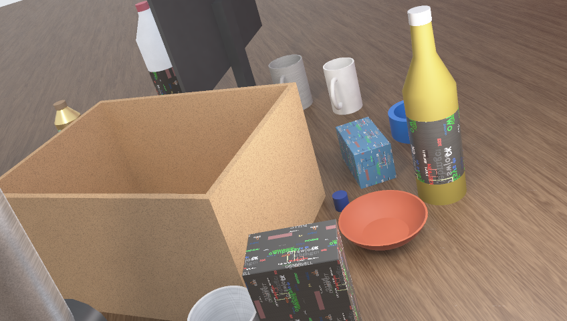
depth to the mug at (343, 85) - 113.6 cm
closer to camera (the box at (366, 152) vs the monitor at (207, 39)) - the box
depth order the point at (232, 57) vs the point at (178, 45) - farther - the point at (232, 57)
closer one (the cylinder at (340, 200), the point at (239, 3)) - the cylinder at (340, 200)
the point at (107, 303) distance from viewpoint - 79.0 cm
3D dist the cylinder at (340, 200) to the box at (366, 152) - 9.2 cm
